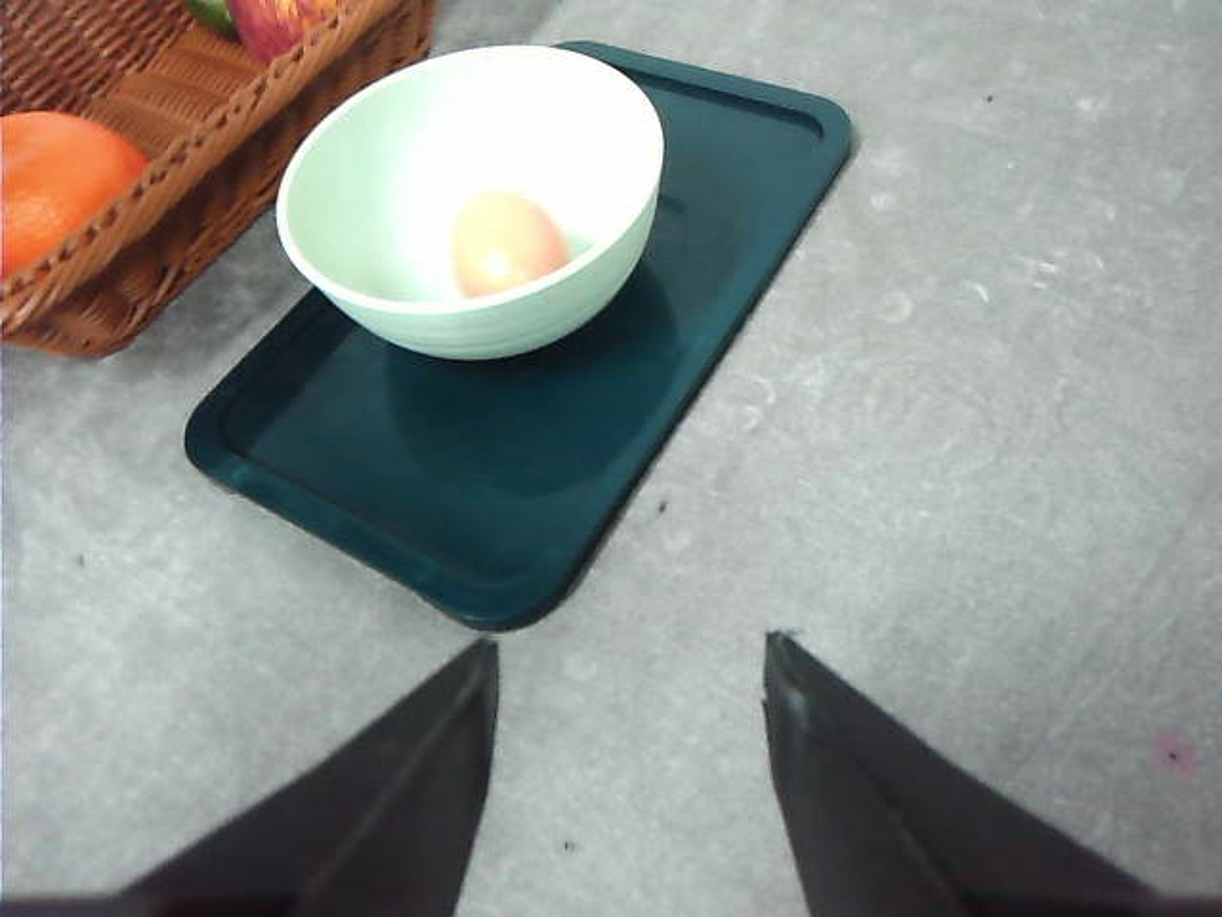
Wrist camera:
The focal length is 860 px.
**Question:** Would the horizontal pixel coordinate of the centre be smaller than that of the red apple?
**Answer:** No.

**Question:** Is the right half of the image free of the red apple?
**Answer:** Yes.

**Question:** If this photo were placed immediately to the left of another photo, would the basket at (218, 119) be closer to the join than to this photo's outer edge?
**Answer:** No.

